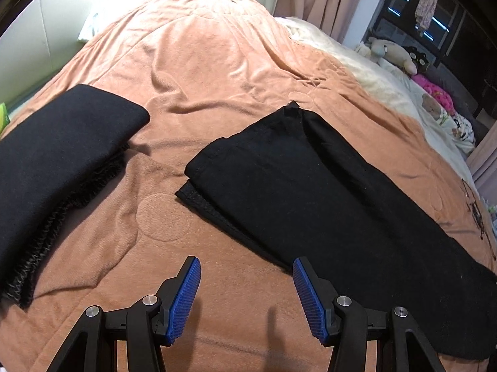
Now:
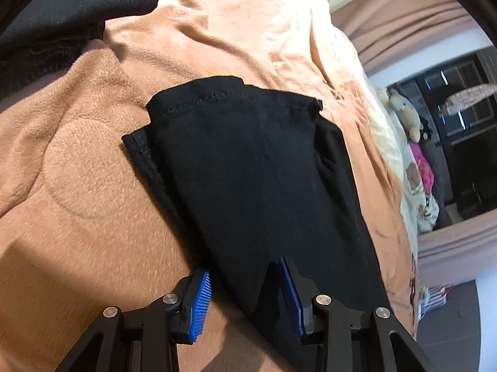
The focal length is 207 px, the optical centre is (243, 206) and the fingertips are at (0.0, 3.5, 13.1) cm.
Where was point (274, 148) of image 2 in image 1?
[272, 158]
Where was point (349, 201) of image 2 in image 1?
[350, 165]
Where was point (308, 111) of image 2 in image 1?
[288, 116]
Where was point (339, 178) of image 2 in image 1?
[331, 152]
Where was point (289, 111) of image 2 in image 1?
[271, 129]
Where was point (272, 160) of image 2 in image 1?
[273, 165]
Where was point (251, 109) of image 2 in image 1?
[240, 148]
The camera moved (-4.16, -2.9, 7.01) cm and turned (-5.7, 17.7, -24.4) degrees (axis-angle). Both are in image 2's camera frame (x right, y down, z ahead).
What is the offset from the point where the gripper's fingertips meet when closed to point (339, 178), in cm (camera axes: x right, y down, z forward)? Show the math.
Same point in image 1: (331, 152)
Lens distortion: small
Corrected for the turn = (331, 152) rotated by (5.7, -17.7, 24.4) degrees = (282, 162)
Disparity in x = 282 - 339 = -57 px
Pixels from centre = 282 - 243 = 39 px
Depth = (focal length * move right - pixels from centre * move ahead) / disparity = (207 * (-4.16) - 39 * 7.01) / (-57) = (-861.12 - 273.39) / (-57) = -1134.51 / (-57) = 19.9 cm
Right of the camera ~ 10.1 cm
Down from the camera ~ -2.9 cm
Offset = (right, down, depth) - fingertips = (10.1, -2.9, 19.9) - (0.0, 3.5, 13.1) = (10.1, -6.4, 6.8) cm
Between the fingers? no
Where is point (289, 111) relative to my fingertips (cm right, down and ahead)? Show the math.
Same point in image 1: (271, 129)
Lens distortion: large, but it mostly cancels out here
Corrected for the turn = (271, 129) rotated by (5.7, -17.7, 24.4) degrees = (243, 112)
Disparity in x = 243 - 289 = -46 px
Pixels from centre = 243 - 243 = 0 px
Depth = (focal length * move right - pixels from centre * move ahead) / disparity = (207 * (-4.16) - 0 * 7.01) / (-46) = (-861.12 - 0) / (-46) = -861.12 / (-46) = 18.7 cm
Right of the camera ~ 4.6 cm
Down from the camera ~ -9.4 cm
Offset = (right, down, depth) - fingertips = (4.6, -9.4, 18.7) - (0.0, 3.5, 13.1) = (4.6, -12.9, 5.6) cm
Between the fingers? no
